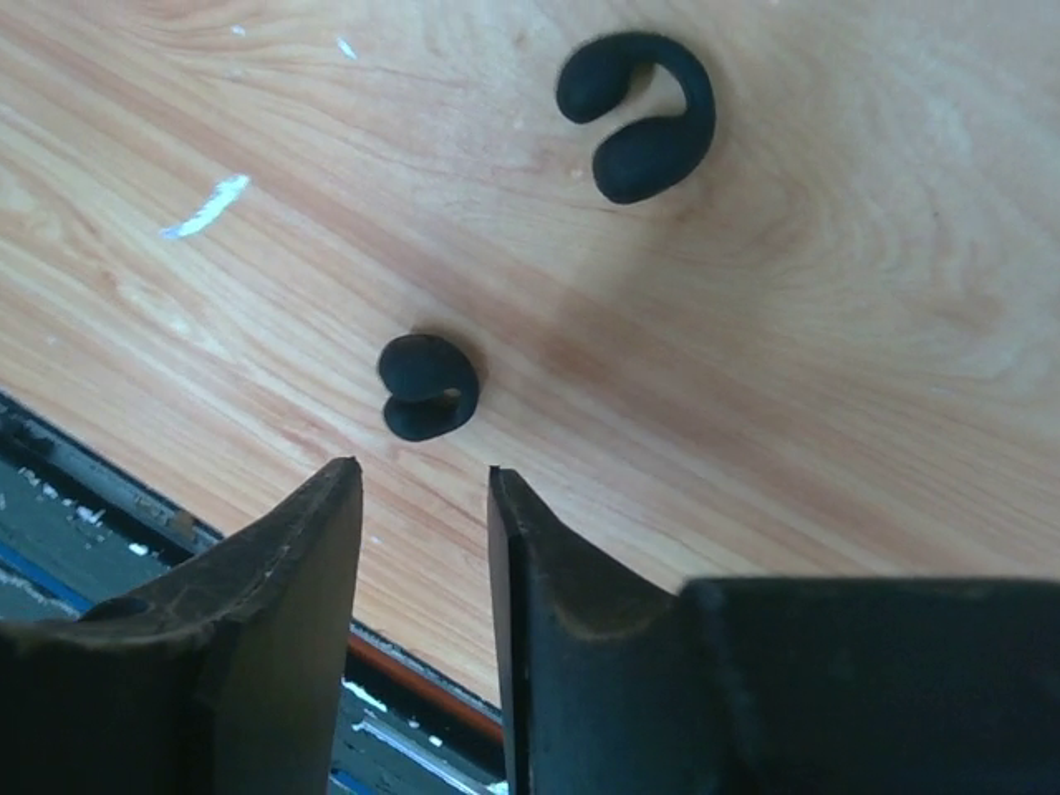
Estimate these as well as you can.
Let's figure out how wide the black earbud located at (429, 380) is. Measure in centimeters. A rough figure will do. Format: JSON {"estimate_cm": 2}
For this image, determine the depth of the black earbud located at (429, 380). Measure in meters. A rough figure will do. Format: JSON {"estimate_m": 0.16}
